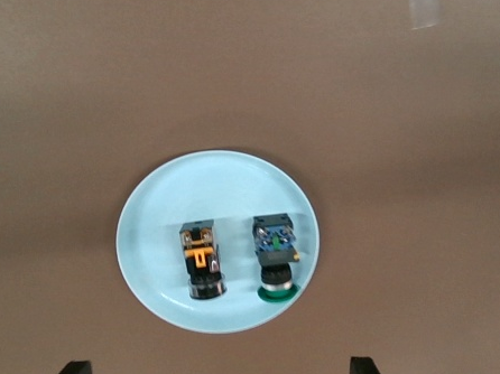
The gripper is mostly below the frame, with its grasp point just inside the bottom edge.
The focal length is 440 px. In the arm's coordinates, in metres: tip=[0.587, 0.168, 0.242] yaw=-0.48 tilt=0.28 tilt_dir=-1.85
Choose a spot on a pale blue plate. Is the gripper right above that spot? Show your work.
Pale blue plate: at (229, 187)
Going straight down, the gripper lands at: (223, 174)
Gap right in the image: about 0.005 m
Gap up in the image: about -0.012 m
Image right, in the arm's axes = (cos(yaw), sin(yaw)) = (cos(-0.48), sin(-0.48)) = (0.887, -0.462)
Image up, in the arm's axes = (-sin(yaw), cos(yaw)) = (0.462, 0.887)
Move = gap right * image right + gap up * image up = 0.005 * (0.887, -0.462) + (-0.012) * (0.462, 0.887) = (-0.001, -0.013) m
New position = tip + move = (0.587, 0.168) + (-0.001, -0.013) = (0.586, 0.155) m
Length of the move = sqrt((-0.001)^2 + (-0.013)^2) = 0.013 m
Lined up (within 0.02 m)? 0.013 < 0.02, so yes
